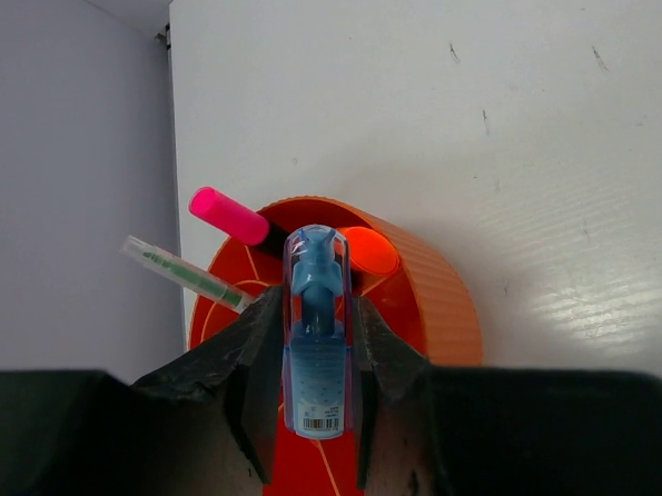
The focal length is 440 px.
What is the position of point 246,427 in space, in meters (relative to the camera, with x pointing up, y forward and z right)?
(-0.035, 0.083, -0.016)

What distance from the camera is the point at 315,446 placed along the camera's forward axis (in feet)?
0.657

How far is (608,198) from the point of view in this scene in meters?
0.219

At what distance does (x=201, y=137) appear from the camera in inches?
17.38

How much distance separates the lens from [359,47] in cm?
33.6

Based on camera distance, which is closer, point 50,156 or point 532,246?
point 532,246

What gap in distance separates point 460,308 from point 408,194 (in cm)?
10.5

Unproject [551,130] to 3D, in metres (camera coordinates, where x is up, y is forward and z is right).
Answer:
(0.065, 0.241, 0.123)

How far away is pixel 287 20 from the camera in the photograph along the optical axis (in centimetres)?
39.1

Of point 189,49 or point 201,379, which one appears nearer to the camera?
point 201,379

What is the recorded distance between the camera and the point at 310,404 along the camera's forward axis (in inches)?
5.66

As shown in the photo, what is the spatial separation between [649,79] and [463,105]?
0.317 feet

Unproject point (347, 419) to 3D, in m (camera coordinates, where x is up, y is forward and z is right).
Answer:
(-0.059, 0.148, 0.006)

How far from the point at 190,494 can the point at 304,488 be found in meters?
0.153

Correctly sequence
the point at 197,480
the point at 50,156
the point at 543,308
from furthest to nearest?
the point at 50,156 > the point at 543,308 > the point at 197,480

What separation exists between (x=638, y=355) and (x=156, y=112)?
20.58 inches

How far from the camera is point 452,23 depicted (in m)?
0.290

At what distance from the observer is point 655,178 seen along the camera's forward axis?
20.8 cm

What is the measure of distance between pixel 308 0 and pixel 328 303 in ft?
1.096

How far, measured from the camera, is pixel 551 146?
0.787ft

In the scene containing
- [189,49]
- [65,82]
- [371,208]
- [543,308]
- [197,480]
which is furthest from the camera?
[189,49]

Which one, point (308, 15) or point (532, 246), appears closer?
point (532, 246)

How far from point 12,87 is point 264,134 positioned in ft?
0.779
